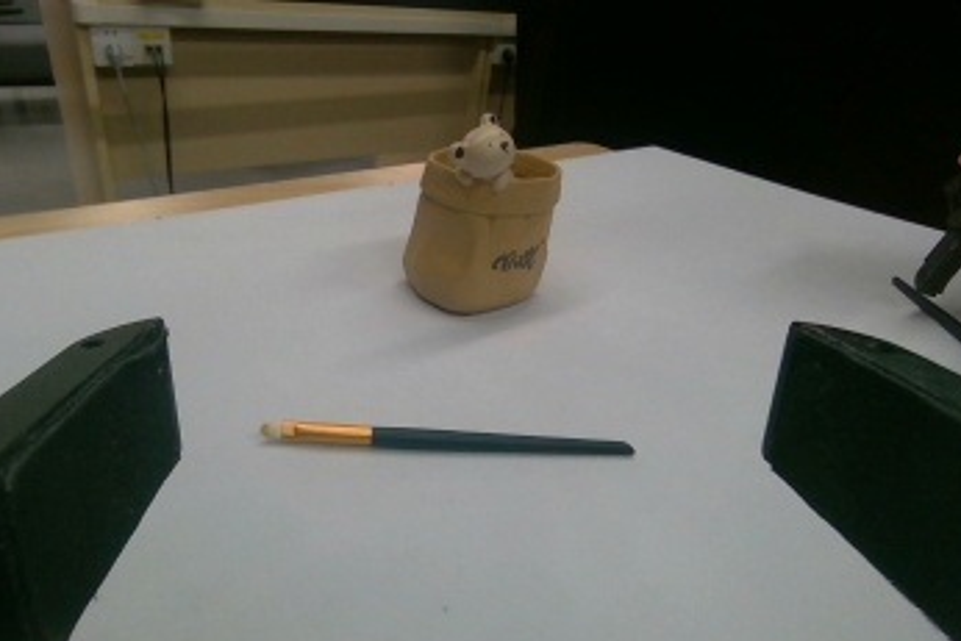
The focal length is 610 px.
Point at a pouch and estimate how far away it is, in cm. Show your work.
Pixel: (481, 237)
Opposite edges: (414, 217), (545, 245)
Size in the image = sqrt((545 - 414)^2 + (245 - 217)^2) = 134 px
True size ≈ 7.5 cm
Depth = focal length * true size / size in the image = 610 * 7.5 / 134 = 34.1 cm
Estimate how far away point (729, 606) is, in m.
0.19
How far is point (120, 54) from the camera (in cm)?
137.1
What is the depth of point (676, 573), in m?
0.20
